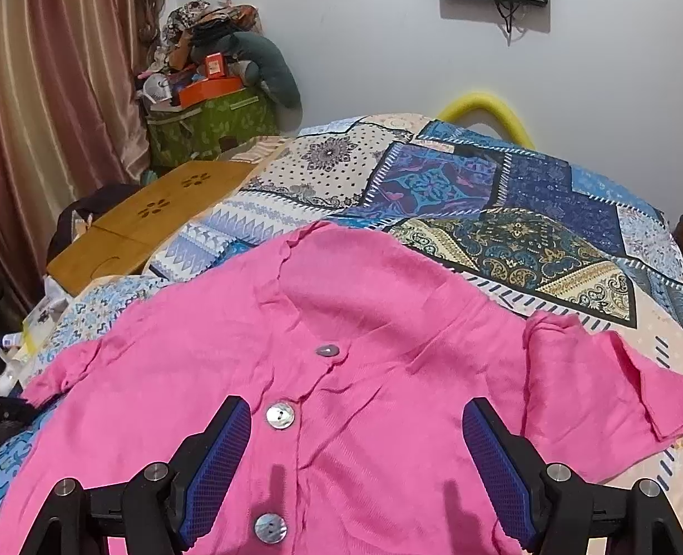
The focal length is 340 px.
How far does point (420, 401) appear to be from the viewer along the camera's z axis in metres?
0.183

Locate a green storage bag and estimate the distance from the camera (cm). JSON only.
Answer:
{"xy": [209, 127], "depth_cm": 130.3}

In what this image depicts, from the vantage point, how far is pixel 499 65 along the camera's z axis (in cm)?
101.6

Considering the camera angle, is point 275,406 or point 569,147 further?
point 569,147

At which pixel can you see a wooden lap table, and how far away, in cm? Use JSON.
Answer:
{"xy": [154, 221], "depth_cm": 62.4}

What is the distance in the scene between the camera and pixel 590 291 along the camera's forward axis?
23.5cm

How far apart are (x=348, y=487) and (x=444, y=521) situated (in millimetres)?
52

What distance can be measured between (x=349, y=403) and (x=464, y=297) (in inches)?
3.77

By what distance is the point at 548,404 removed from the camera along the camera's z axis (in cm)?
14.4

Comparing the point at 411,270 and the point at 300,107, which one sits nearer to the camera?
the point at 411,270

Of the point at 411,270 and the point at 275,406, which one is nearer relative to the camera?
the point at 275,406

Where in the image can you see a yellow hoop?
(482, 110)

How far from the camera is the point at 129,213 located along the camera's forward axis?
0.681 metres

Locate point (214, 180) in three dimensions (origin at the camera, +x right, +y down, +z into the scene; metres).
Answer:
(-0.293, -0.231, 0.743)

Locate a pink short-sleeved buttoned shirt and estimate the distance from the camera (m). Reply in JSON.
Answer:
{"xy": [365, 394], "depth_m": 0.184}

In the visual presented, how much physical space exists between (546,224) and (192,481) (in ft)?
1.225

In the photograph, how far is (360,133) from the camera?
63.5cm

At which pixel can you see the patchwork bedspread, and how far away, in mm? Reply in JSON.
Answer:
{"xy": [532, 238], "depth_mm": 292}

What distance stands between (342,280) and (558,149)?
1.295m

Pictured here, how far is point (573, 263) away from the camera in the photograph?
0.258 m

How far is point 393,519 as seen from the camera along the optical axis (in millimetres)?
129

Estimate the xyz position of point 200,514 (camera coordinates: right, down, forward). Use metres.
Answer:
(-0.032, 0.051, 0.058)
